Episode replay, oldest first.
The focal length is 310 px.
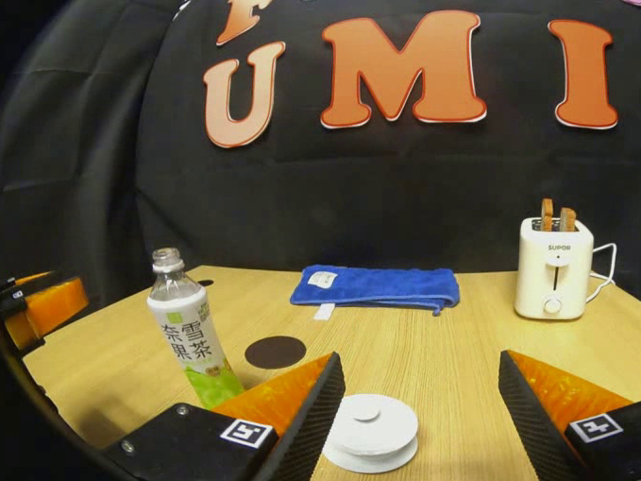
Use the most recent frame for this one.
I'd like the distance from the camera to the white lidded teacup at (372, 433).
18.4 centimeters.

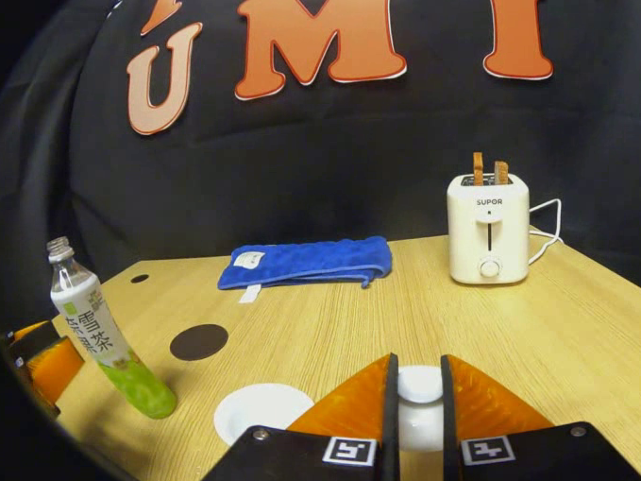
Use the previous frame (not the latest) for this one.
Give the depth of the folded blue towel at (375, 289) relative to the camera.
58.8 centimeters.

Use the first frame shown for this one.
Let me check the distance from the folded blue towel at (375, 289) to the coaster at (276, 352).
25.2 centimeters.

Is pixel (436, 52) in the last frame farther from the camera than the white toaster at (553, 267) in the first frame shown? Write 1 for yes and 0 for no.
1

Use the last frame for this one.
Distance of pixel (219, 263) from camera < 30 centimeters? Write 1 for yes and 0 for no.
0

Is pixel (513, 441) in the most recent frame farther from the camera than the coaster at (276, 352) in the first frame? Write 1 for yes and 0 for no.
0

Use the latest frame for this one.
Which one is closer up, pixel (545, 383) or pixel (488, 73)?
Pixel (545, 383).

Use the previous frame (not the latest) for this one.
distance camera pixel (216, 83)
73.1 centimeters.

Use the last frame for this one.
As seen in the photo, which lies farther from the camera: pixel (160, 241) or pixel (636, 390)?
Pixel (160, 241).

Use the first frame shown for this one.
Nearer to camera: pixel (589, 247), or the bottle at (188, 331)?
The bottle at (188, 331).

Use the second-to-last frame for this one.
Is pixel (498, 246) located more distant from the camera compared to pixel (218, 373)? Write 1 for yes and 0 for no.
1

